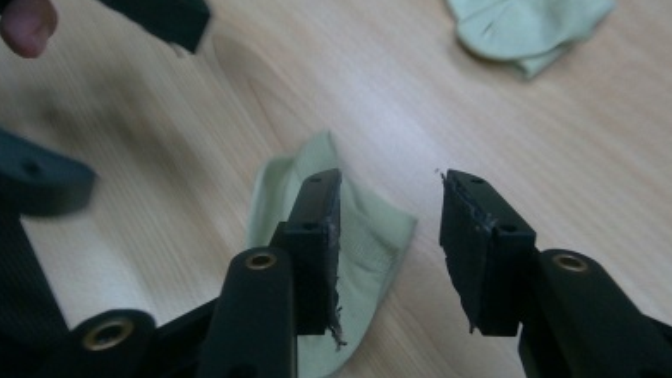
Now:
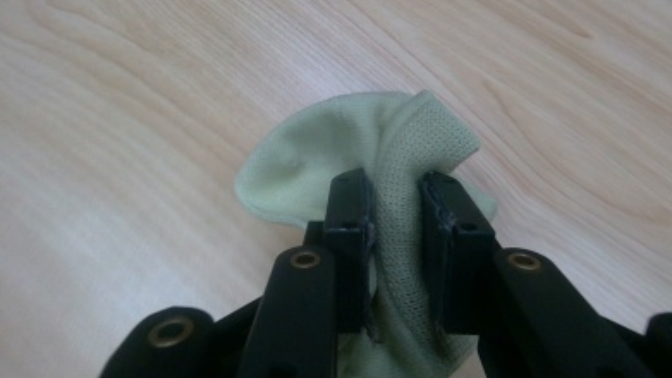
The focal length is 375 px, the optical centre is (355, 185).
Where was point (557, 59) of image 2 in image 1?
out of view
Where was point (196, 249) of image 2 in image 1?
[397, 36]
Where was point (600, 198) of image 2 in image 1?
out of view
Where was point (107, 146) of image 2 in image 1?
out of view
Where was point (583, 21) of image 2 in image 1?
out of view
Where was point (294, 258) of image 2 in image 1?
on the gripper
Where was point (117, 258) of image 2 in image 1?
[342, 32]
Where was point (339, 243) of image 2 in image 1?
on the gripper
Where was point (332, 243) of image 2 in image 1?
on the gripper
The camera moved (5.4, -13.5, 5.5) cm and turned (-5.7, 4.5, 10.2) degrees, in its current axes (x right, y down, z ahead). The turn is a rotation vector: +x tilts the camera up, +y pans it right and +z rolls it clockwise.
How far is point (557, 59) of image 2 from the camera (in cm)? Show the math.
In image 1: out of view, so can't triangulate
Depth ≈ 18.4 cm
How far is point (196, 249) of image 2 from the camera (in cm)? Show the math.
In image 1: (397, 36)
Lens distortion: small
Without the rotation = (397, 36) rotated by (5.7, -4.5, -10.2) degrees = (337, -11)
Parallax in y = -11 - 249 = -260 px
Pixels from centre = -11 - 185 = -196 px
Depth = (focal length * move down - pixels from centre * move ahead) / parallax = (375 * (-13.5) - (-196) * 5.5) / (-260) = (-5062.5 - (-1078)) / (-260) = -3984.5 / (-260) = 15.3 cm
